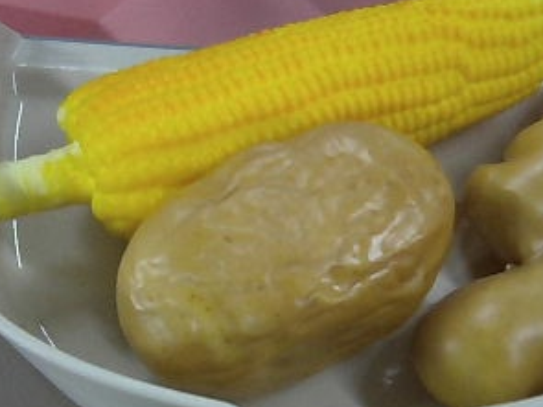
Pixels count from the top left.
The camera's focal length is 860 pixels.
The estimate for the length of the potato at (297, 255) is 0.088 meters.
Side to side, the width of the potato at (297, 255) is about 0.057 meters.
